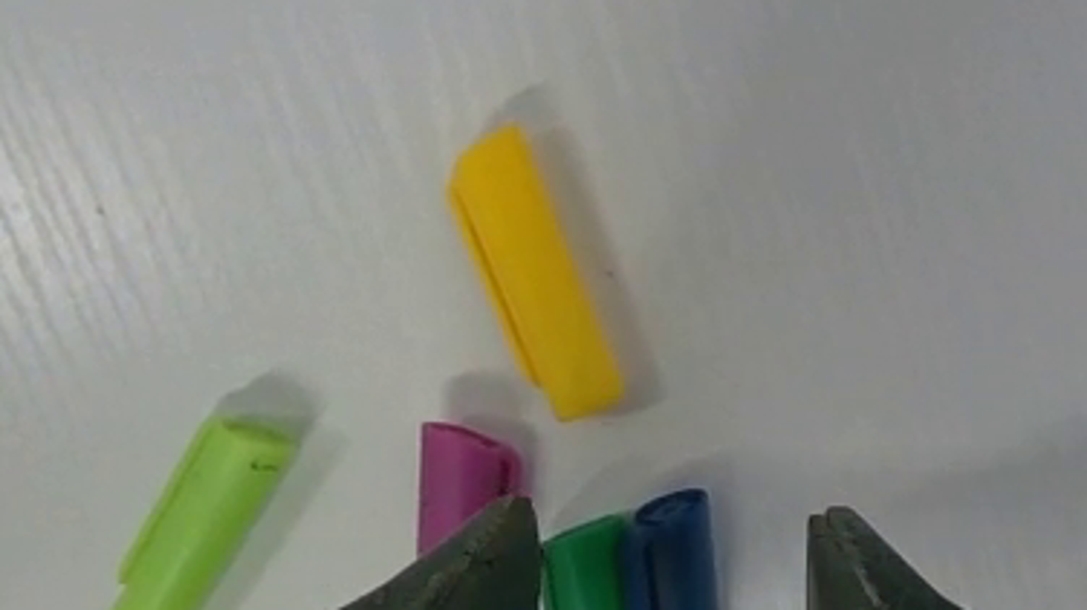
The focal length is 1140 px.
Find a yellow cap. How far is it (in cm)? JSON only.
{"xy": [498, 198], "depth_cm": 15.9}
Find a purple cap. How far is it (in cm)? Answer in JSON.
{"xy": [466, 469], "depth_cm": 16.5}
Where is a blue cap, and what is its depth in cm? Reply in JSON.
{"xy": [672, 585], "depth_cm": 15.3}
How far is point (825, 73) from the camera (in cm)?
16.1
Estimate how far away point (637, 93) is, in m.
0.163
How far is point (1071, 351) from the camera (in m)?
0.165
